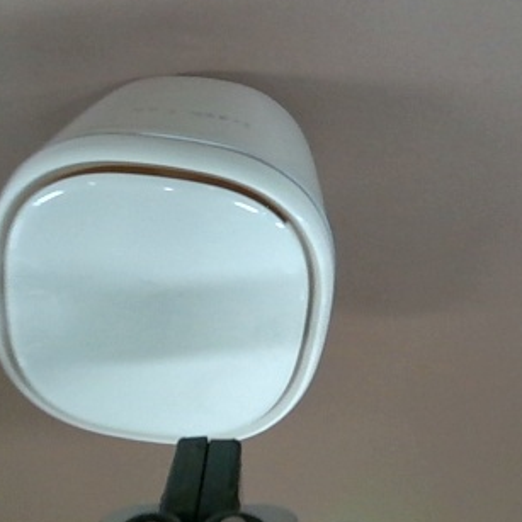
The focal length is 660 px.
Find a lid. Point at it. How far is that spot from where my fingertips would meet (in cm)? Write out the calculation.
Where the fingertips would meet: at (214, 459), depth ~ 15.5 cm
Lid: at (152, 310), depth ~ 24.9 cm
Forward = object depth - fingertip depth = 24.9 - 15.5 = 9.4 cm
Right of the fingertips ~ -3.0 cm
Down from the fingertips ~ -2.4 cm
Distance = sqrt(forward**2 + right**2 + down**2) = sqrt(9.4**2 + (-3.0)**2 + (-2.4)**2) = 10.2 cm
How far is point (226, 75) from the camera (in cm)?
34.2
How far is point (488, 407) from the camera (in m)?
0.431
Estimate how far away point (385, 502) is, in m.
0.473
